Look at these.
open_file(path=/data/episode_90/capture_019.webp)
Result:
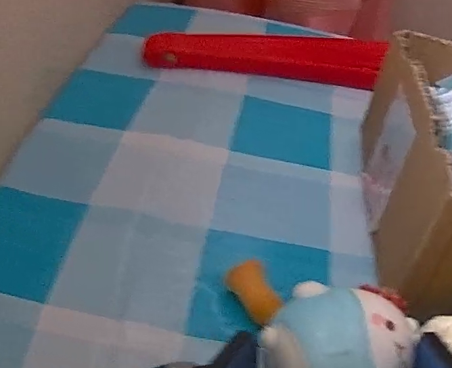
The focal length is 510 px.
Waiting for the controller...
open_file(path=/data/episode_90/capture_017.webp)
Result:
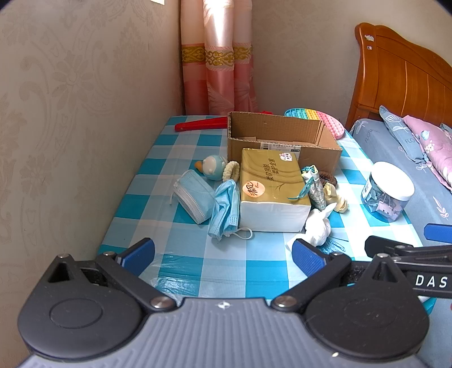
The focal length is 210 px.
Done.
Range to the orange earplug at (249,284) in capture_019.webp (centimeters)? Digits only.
18.9
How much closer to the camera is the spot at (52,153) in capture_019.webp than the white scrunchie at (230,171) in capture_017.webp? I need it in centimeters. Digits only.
10.4
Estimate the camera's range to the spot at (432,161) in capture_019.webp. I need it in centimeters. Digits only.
16.6
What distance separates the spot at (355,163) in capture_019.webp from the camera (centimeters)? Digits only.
27.2
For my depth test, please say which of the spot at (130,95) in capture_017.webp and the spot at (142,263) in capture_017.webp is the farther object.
spot at (130,95) in capture_017.webp
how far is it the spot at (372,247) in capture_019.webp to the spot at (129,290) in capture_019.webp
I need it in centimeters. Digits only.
11.2
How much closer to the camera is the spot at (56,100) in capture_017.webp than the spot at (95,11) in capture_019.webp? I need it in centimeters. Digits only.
16.1
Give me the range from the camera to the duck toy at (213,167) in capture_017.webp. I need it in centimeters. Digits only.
35.7
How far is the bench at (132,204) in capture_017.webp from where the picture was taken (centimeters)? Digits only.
34.5
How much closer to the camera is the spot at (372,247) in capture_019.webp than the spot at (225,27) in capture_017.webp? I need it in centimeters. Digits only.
24.7
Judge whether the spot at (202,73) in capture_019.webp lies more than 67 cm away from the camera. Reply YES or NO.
NO
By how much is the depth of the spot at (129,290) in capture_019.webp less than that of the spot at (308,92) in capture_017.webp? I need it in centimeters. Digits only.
93.5
